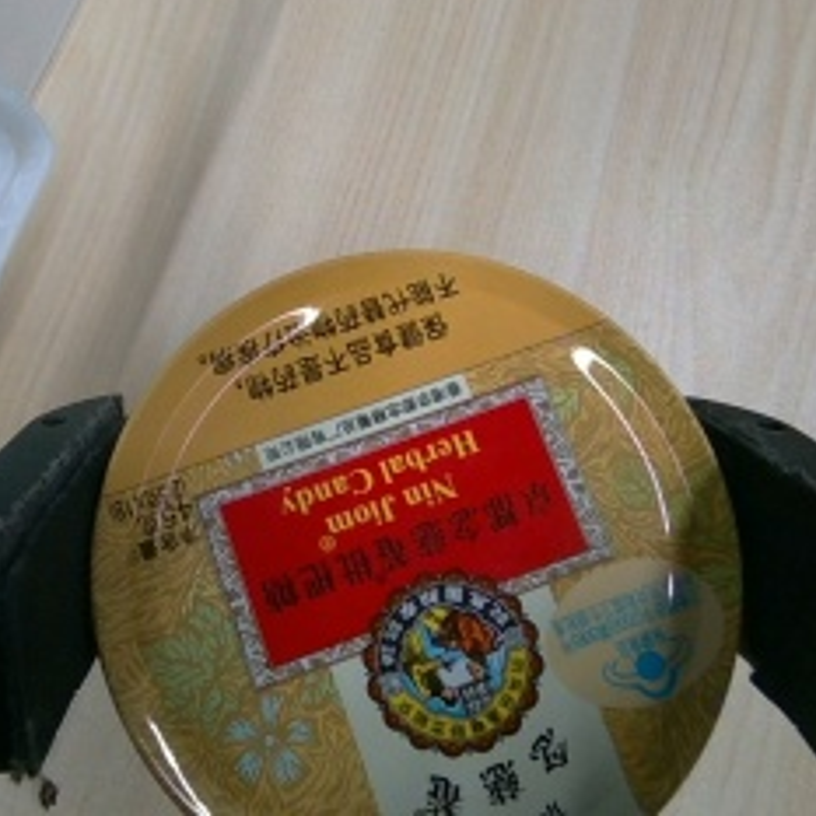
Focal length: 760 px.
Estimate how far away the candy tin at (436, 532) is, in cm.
7.9
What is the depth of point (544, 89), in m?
0.182
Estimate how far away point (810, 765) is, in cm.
14.5
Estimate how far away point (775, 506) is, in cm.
7.9
